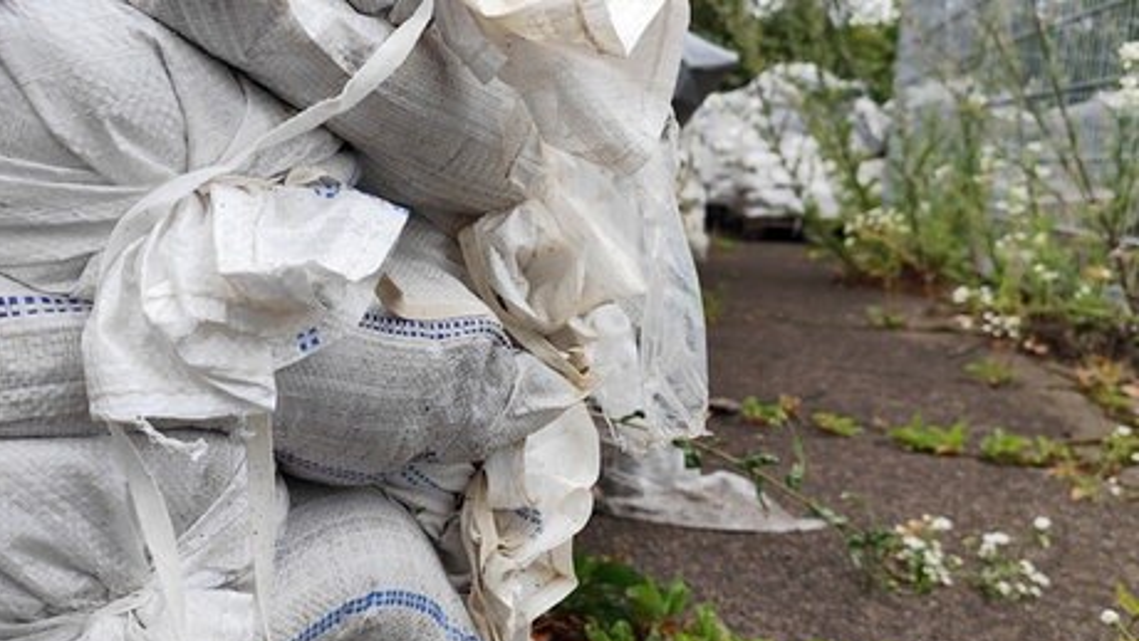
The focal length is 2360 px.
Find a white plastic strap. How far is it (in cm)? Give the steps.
Position in the image: (154, 528)
Opposite edges: (115, 424), (184, 632)
Span in the image = sqrt((184 - 115)^2 + (632 - 424)^2) = 219 px
Actual span: about 16.6 cm
Depth = focal length * actual span / span in the image = 2360 * 16.6 / 219 = 178.9 cm
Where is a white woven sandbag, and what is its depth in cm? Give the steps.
Position in the image: (412, 379)
Opposite edges: (276, 444), (506, 337)
Span in the image = sqrt((506 - 276)^2 + (444 - 337)^2) = 254 px
Actual span: about 21.9 cm
Depth = focal length * actual span / span in the image = 2360 * 21.9 / 254 = 203.5 cm
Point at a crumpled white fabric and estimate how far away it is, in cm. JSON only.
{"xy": [526, 558], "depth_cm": 224.0}
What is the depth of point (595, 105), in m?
2.001
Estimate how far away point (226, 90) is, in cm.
190.4
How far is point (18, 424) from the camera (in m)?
1.814
